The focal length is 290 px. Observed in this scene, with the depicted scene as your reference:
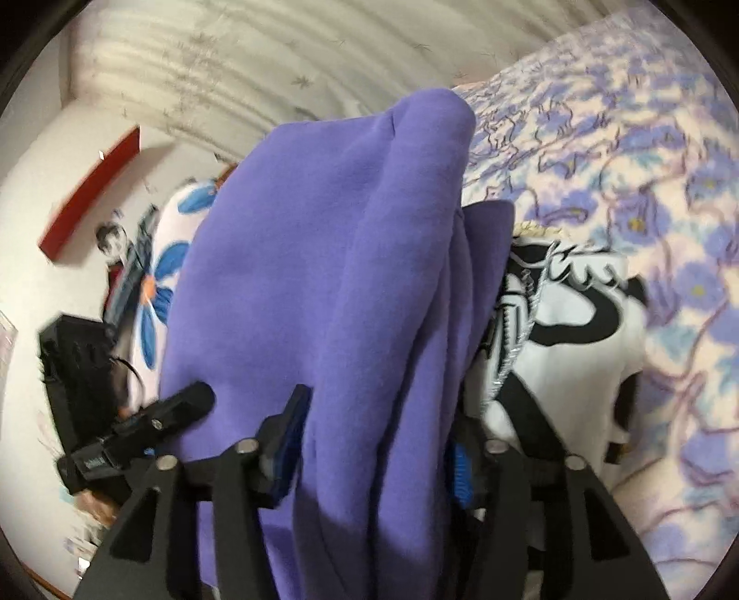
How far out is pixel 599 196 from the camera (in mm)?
188

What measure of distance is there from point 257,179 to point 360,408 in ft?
0.51

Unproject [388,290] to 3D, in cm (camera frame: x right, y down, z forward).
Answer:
(0.5, -0.8, 8.7)

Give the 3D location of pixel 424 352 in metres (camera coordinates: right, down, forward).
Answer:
(0.017, 0.011, 0.090)

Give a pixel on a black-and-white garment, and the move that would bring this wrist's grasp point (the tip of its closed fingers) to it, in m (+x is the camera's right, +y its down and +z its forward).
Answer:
(568, 319), offset (0.088, -0.036, -0.025)

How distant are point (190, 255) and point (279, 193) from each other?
0.08 m

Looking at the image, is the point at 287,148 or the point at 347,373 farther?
the point at 287,148

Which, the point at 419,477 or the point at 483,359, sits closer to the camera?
the point at 419,477

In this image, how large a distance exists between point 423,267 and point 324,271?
0.06m

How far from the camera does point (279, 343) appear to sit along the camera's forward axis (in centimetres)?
13.4

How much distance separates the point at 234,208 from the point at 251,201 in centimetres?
1.4

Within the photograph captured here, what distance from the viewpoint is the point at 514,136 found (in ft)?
1.11

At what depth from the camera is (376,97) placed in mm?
743

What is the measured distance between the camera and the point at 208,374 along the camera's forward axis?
0.495ft

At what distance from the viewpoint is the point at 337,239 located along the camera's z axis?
0.422 feet

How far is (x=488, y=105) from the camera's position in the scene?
0.46 metres

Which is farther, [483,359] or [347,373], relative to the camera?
[483,359]

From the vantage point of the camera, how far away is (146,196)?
908 millimetres
